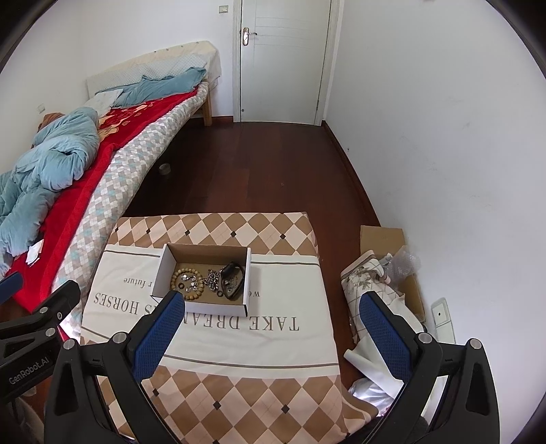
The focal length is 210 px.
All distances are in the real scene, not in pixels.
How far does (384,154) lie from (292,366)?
3.642 ft

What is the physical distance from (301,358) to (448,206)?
2.305ft

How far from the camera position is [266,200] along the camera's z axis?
1.251 meters

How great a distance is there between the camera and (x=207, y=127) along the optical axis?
1.928 m

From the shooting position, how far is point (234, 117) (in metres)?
1.966

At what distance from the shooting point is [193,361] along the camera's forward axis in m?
0.320

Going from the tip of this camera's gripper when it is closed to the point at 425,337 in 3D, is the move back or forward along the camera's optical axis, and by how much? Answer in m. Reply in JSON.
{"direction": "back", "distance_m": 0.066}

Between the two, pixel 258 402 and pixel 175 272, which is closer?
pixel 258 402

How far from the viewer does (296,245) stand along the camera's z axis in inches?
19.80

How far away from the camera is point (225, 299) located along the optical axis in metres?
0.406

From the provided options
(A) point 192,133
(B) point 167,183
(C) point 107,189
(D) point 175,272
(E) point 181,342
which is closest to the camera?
(E) point 181,342

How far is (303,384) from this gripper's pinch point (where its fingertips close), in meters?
0.303

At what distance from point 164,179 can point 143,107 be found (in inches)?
24.78

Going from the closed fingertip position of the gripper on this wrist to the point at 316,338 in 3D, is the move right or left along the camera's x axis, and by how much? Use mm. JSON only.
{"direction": "right", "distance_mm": 86}

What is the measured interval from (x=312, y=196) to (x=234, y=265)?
38.58 inches

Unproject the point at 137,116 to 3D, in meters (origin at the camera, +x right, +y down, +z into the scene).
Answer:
(-0.910, -0.784, 1.048)

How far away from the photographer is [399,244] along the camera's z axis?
2.602ft

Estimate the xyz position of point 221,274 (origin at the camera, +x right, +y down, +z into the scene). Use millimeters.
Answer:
(-101, 86, 414)

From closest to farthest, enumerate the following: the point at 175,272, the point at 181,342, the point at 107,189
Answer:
the point at 181,342
the point at 175,272
the point at 107,189

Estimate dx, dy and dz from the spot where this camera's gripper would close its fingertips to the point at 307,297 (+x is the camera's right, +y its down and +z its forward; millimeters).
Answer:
(73, 100, 292)

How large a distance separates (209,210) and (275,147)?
34.29 inches

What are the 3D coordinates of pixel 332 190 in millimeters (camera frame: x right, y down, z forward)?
(409, -281, 1357)

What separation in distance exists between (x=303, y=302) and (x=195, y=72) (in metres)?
1.961

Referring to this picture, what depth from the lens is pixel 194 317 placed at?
0.377 metres

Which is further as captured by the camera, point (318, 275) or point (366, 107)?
point (366, 107)

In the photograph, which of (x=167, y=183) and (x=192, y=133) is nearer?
(x=167, y=183)

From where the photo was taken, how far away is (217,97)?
5.809ft
